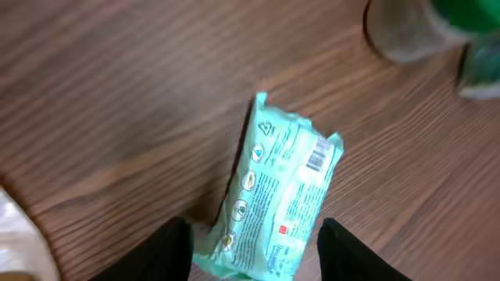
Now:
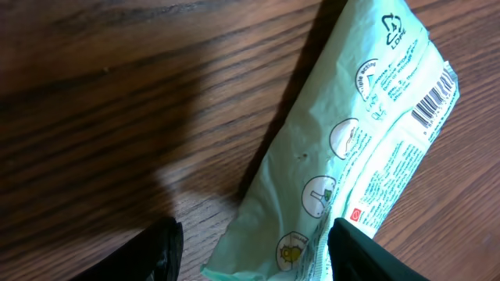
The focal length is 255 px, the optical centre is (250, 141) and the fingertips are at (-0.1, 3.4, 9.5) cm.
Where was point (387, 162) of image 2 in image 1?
[296, 196]
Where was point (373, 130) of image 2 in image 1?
[279, 177]
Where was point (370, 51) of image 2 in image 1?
[255, 140]
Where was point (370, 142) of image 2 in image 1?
[279, 184]
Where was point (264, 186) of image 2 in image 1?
[223, 214]
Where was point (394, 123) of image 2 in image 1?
[293, 173]
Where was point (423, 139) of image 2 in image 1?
[319, 180]
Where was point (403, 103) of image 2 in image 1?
[295, 161]
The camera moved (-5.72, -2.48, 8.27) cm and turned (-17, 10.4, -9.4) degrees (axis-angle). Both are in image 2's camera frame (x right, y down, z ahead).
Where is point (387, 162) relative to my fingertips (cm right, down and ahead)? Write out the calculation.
In image 1: (296, 196)
Lens distortion: small
With the camera's turn undone = (296, 196) rotated by (17, -10.4, 9.4) degrees = (246, 122)
Parallax in x = 246 − 387 = -141 px
Pixels from centre = 246 − 250 = -4 px
Depth = (focal length × move right − pixels from centre × move ahead) / parallax = (255 × (-5.72) − (-4) × 8.27) / (-141) = (-1458.6 − (-33.08)) / (-141) = -1425.52 / (-141) = 10.1 cm
Right of the camera = (x − centre x) × depth / focal length = (387 − 250) × 10.1 / 255 = 5.4 cm
Down from the camera = (y − centre y) × depth / focal length = (162 − 141) × 10.1 / 255 = 0.8 cm
Offset = (right, down, depth) − fingertips = (5.4, 0.8, 10.1) − (-0.1, 3.4, 9.5) = (5.5, -2.6, 0.6) cm
Is that point where the fingertips would close? no
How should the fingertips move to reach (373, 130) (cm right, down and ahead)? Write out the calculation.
In image 1: (279, 177)
Lens distortion: small
With the camera's turn undone = (279, 177) rotated by (17, -10.4, 9.4) degrees = (232, 101)
Parallax in x = 232 − 373 = -141 px
Pixels from centre = 232 − 250 = -18 px
Depth = (focal length × move right − pixels from centre × move ahead) / parallax = (255 × (-5.72) − (-18) × 8.27) / (-141) = (-1458.6 − (-148.86)) / (-141) = -1309.74 / (-141) = 9.3 cm
Right of the camera = (x − centre x) × depth / focal length = (373 − 250) × 9.3 / 255 = 4.5 cm
Down from the camera = (y − centre y) × depth / focal length = (130 − 141) × 9.3 / 255 = -0.4 cm
Offset = (right, down, depth) − fingertips = (4.5, -0.4, 9.3) − (-0.1, 3.4, 9.5) = (4.6, -3.8, -0.2) cm
Is that point where the fingertips would close? no
